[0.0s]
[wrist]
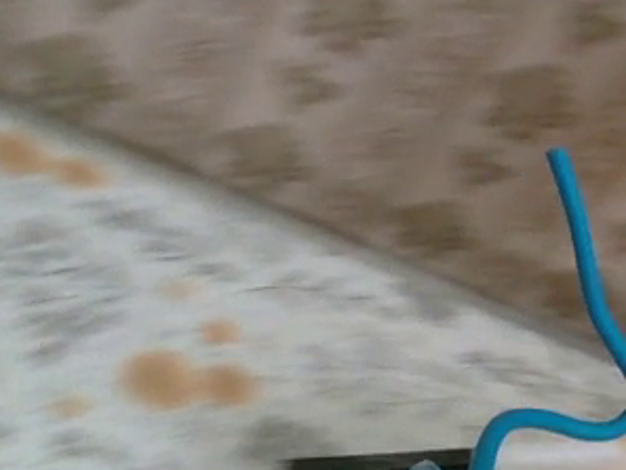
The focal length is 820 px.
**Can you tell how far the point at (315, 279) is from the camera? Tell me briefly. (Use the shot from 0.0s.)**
Somewhere near 59.2 centimetres.

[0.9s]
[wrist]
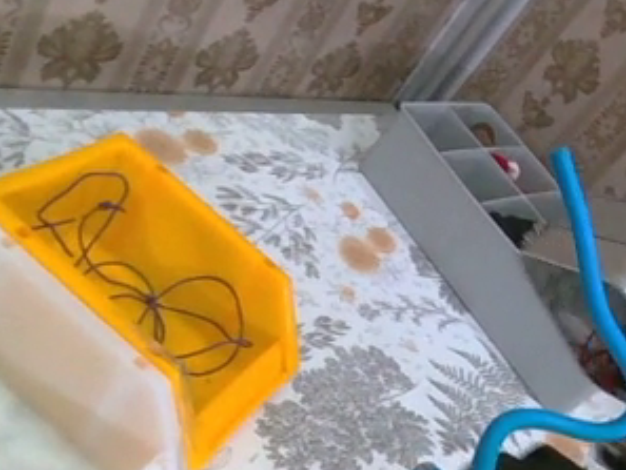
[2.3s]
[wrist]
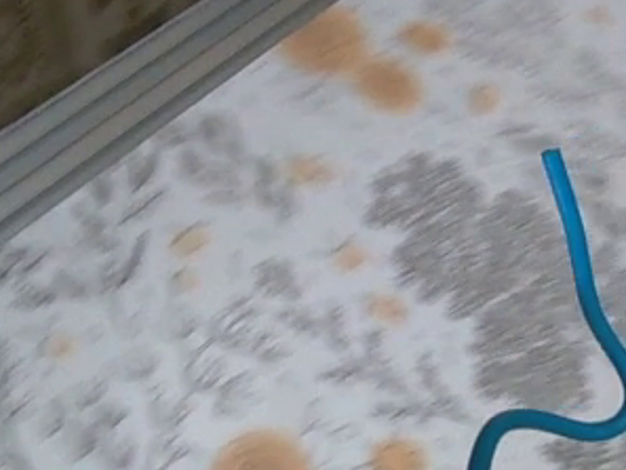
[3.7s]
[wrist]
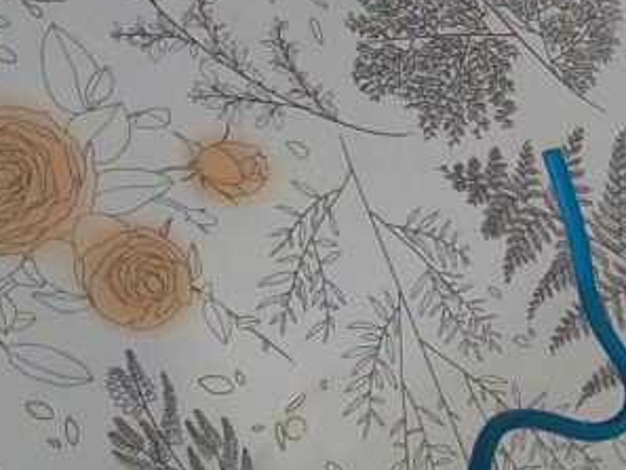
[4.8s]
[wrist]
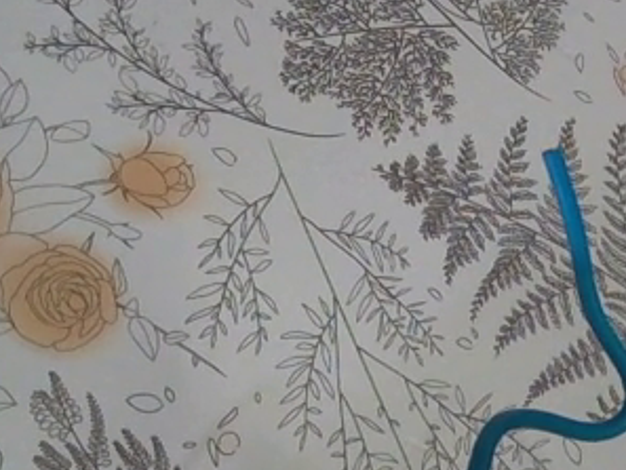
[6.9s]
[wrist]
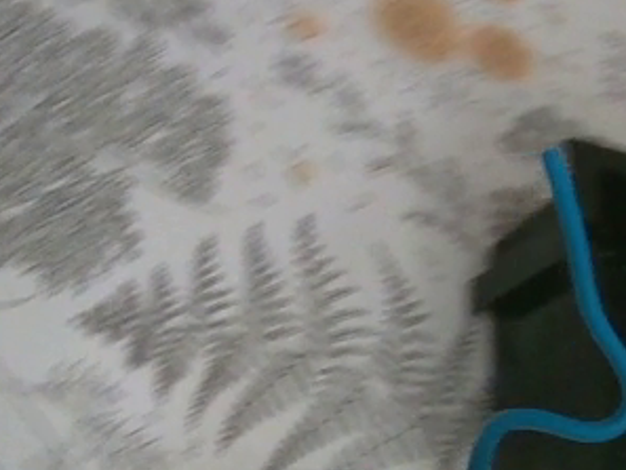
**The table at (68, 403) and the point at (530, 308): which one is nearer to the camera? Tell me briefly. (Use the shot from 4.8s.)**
Looks like the table at (68, 403).

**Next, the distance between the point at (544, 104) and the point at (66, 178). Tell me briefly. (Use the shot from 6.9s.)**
Around 20.6 centimetres.

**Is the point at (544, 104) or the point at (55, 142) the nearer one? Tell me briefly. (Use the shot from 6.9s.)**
Should be the point at (55, 142).

